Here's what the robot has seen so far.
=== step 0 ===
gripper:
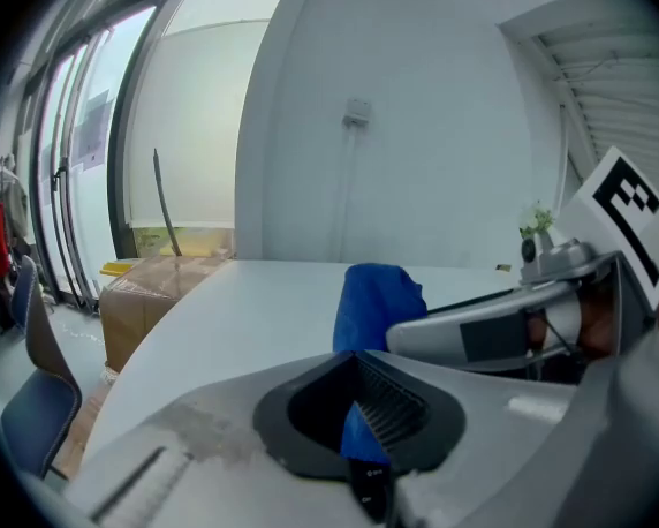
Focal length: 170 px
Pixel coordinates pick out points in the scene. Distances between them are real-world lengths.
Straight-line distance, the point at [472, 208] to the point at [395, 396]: 37.5 in.
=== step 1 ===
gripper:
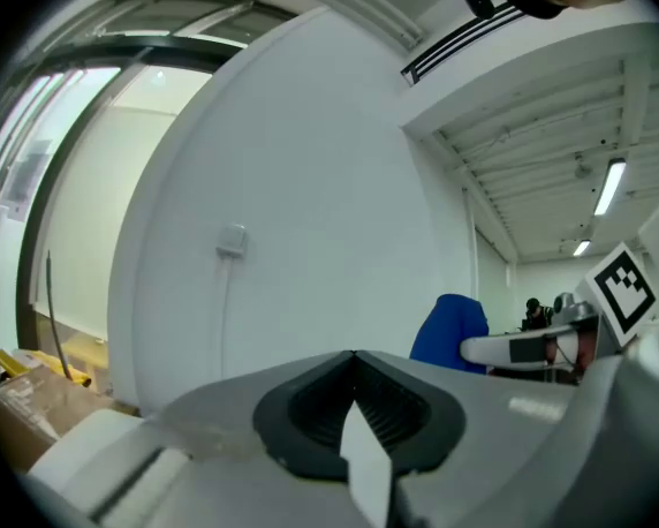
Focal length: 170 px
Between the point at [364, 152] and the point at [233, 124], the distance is 25.6 in.
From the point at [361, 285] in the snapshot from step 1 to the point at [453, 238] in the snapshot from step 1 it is 43.0 in.
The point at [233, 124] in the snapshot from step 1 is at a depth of 20.7 in.
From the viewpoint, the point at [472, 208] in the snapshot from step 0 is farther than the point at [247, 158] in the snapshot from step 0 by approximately 7.4 in.
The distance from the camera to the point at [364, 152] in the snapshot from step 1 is 32.9 in.
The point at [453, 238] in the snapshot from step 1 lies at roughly 49.3 in from the camera.
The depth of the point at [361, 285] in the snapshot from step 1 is 28.9 in.
